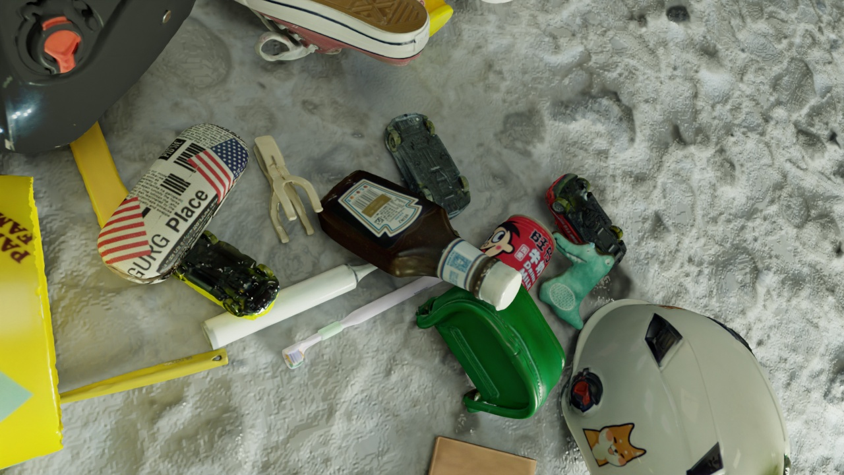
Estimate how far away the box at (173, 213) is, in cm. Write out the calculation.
Edges: (229, 130), (117, 273)
True size ≈ 15.4 cm
Size in pixels = √((229 − 117)² + (273 − 130)²) = 182 px
Focal length ≈ 610 px
Depth = focal length × true size ÷ size in pixels = 610 × 15.4 ÷ 182 = 51.6 cm
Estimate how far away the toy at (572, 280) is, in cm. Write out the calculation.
Edges: (594, 243), (557, 316)
True size ≈ 8.9 cm
Size in pixels = √((594 − 557)² + (316 − 243)²) = 82 px
Depth = focal length × true size ÷ size in pixels = 610 × 8.9 ÷ 82 = 66.2 cm
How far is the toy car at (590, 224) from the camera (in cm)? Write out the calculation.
Edges: (559, 177), (618, 263)
True size ≈ 11.9 cm
Size in pixels = √((618 − 559)² + (263 − 177)²) = 104 px
Depth = focal length × true size ÷ size in pixels = 610 × 11.9 ÷ 104 = 69.8 cm
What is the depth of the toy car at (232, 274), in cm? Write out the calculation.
Edges: (189, 251), (272, 305)
True size ≈ 8.5 cm
Size in pixels = √((272 − 189)² + (305 − 251)²) = 99 px
Depth = focal length × true size ÷ size in pixels = 610 × 8.5 ÷ 99 = 52.4 cm
